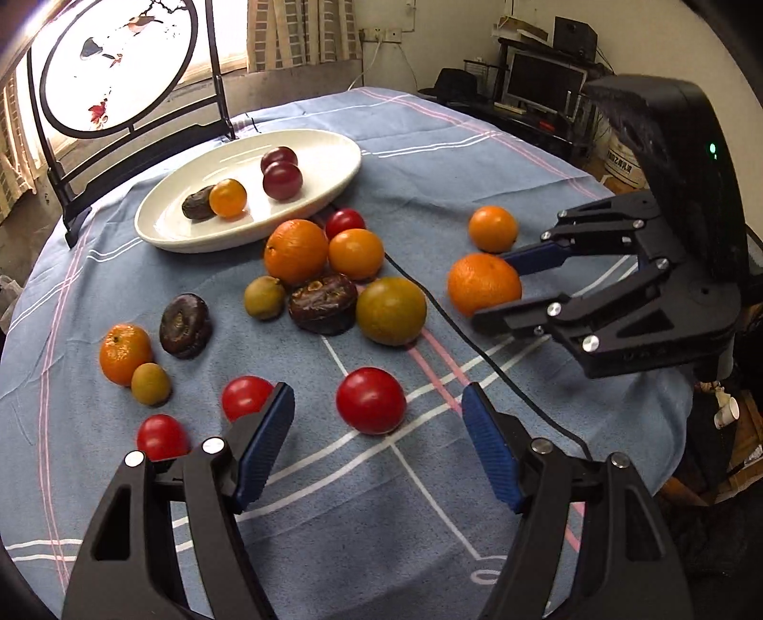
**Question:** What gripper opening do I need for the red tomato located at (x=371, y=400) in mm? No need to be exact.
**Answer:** 31 mm

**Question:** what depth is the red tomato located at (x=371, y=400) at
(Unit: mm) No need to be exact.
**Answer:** 119 mm

